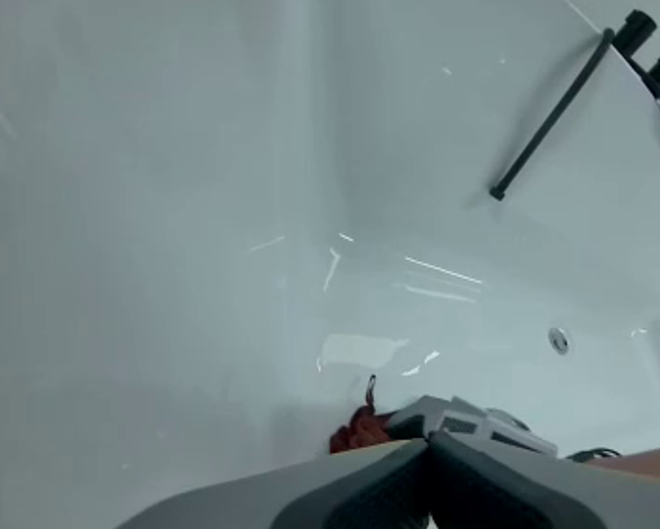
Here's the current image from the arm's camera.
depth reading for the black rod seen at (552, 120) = 292 mm
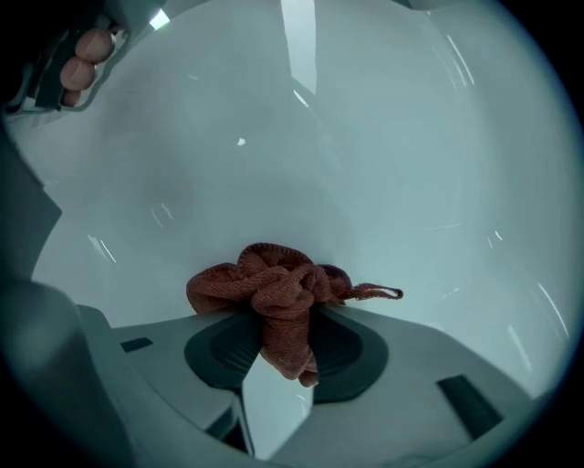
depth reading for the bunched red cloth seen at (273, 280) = 86 mm
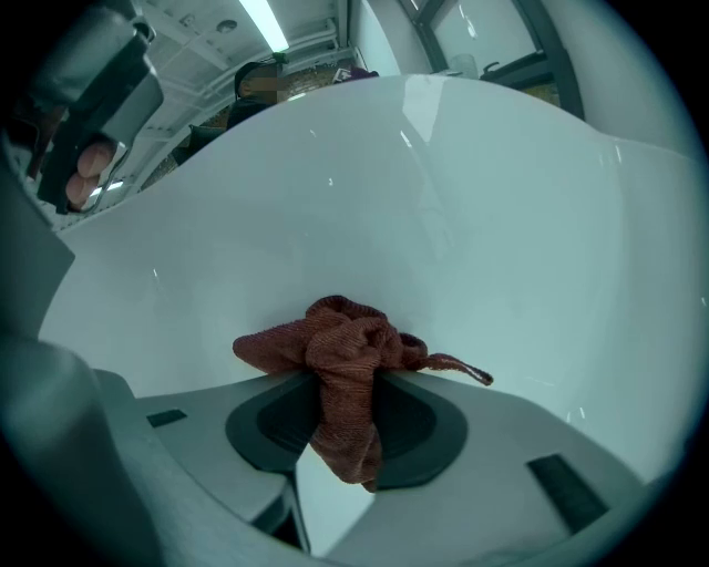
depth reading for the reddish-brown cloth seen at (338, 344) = 92 mm
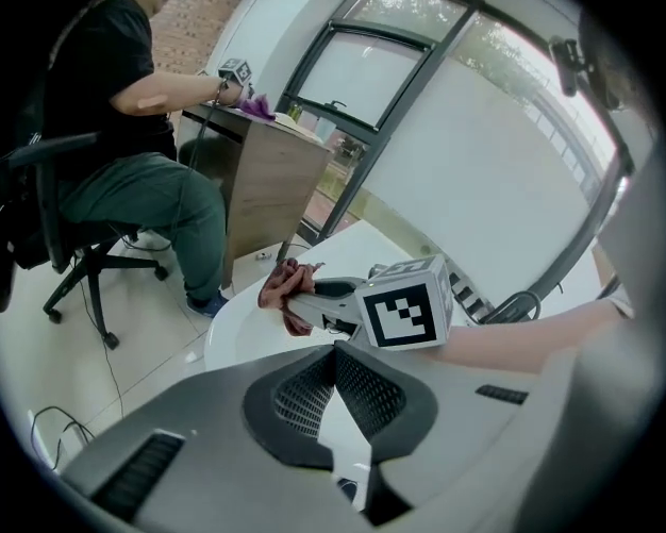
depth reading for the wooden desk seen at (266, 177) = 462 mm
